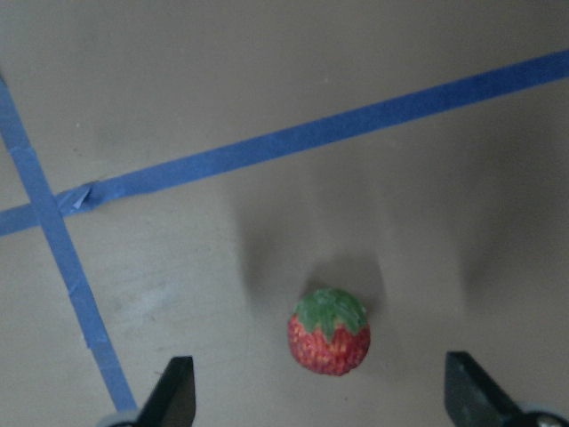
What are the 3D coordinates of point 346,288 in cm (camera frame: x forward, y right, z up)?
(17.2, 2.5, -3.1)

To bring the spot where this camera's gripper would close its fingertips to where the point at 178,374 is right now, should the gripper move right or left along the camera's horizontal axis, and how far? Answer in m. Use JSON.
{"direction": "left", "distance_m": 0.046}

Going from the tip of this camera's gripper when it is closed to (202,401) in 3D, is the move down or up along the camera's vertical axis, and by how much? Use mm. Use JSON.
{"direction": "down", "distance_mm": 26}

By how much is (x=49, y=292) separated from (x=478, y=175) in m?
0.18

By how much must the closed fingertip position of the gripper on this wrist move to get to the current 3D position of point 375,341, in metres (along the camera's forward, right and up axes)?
(0.016, 0.026, 0.004)

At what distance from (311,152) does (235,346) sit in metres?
0.09

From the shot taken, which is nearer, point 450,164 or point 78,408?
point 450,164

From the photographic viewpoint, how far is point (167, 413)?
0.372ft

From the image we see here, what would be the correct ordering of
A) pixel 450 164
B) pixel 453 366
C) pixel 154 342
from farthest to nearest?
pixel 154 342 → pixel 450 164 → pixel 453 366

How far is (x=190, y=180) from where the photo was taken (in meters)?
0.16

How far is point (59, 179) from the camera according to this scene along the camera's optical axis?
16.5 centimetres

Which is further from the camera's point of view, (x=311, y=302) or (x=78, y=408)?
(x=78, y=408)

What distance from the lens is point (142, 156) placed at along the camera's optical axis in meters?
0.16

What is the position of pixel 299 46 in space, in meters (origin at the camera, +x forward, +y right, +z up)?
(0.152, 0.005, 0.062)

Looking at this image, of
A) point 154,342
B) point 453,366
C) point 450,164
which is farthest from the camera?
point 154,342

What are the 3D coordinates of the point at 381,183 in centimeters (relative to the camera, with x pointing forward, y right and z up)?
(16.2, 3.8, 1.2)

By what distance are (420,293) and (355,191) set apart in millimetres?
51

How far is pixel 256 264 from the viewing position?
17.1 cm

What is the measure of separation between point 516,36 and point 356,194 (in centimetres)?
8.1

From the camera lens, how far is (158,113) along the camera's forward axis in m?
0.16

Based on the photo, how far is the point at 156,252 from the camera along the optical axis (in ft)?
0.56

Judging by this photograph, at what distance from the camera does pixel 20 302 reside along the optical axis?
0.583 ft

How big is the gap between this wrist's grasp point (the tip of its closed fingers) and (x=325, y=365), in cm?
0.9

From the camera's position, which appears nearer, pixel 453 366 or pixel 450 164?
pixel 453 366

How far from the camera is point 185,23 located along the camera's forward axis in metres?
0.15

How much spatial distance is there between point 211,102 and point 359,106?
0.185 ft

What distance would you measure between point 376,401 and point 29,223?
166 millimetres
